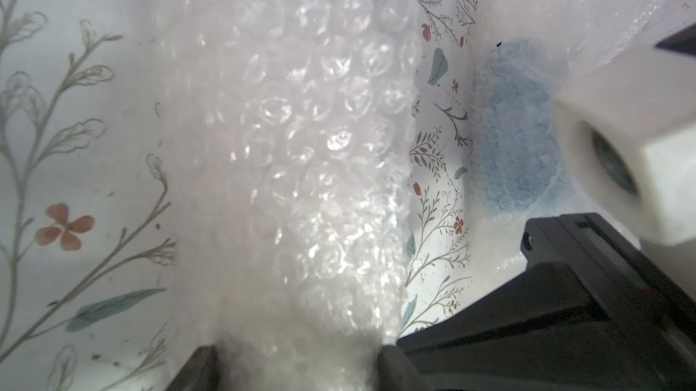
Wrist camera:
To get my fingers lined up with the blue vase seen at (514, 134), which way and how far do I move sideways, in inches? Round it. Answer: About 6 in right, I think.
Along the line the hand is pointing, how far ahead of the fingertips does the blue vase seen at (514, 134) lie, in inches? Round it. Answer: 6 in more.
